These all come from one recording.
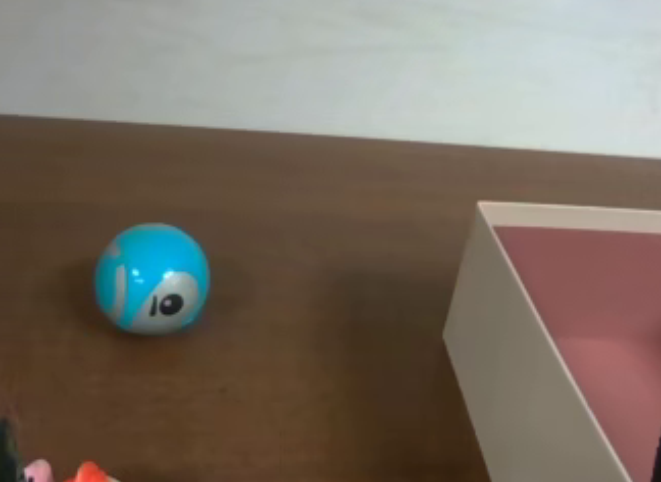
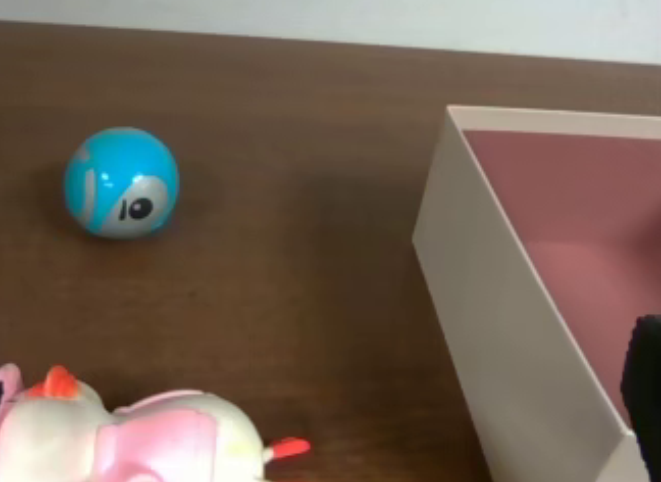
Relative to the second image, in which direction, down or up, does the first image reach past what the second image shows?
up
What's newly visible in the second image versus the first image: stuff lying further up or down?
down
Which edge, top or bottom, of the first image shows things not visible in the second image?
top
